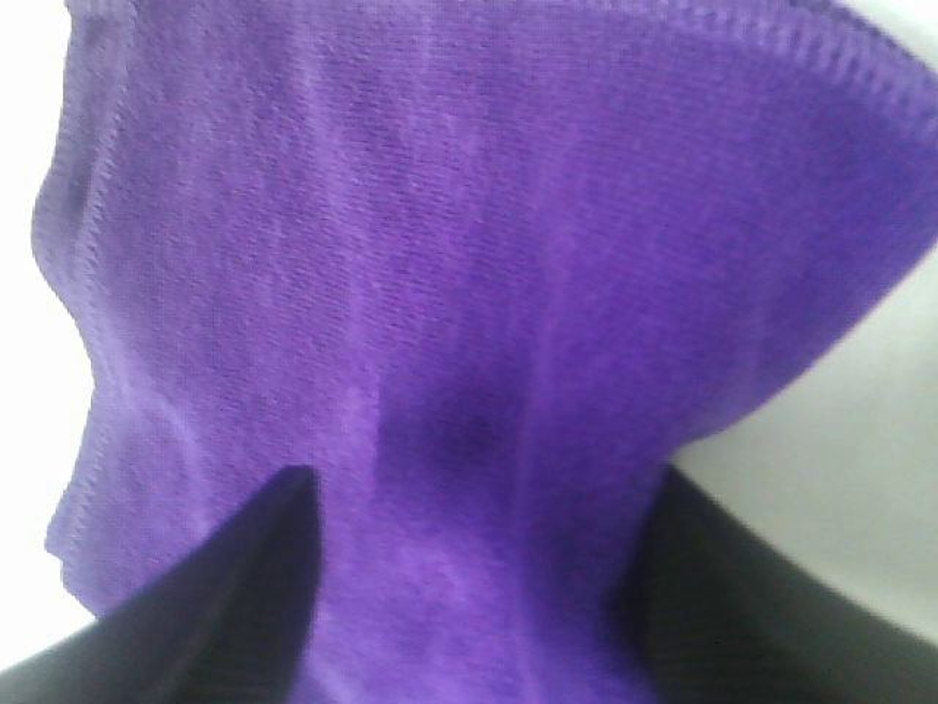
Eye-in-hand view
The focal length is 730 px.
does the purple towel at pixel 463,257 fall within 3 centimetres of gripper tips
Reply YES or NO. NO.
